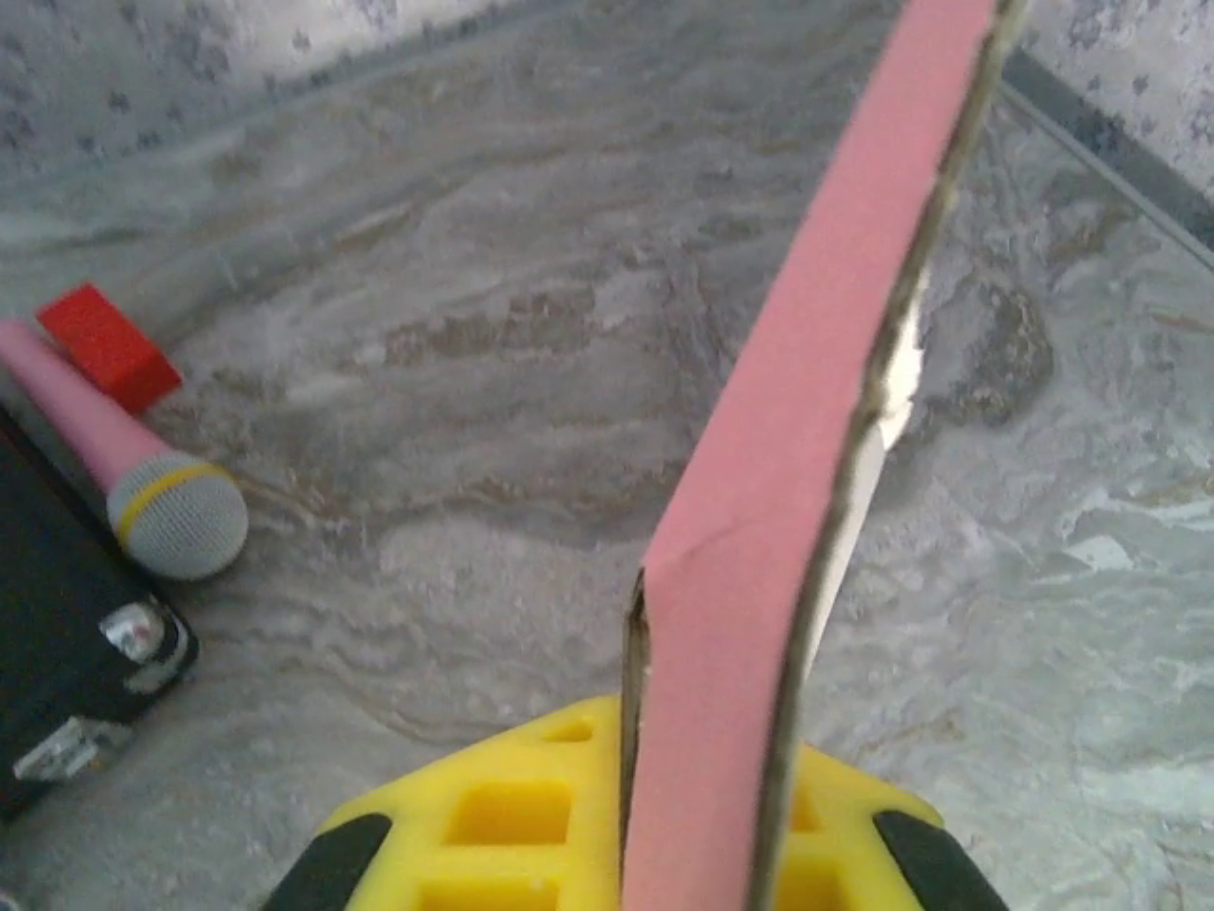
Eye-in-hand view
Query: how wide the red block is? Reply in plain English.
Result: 31 mm, roughly.
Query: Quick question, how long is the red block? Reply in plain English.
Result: Maybe 66 mm.
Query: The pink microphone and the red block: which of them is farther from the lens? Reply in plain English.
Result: It would be the red block.
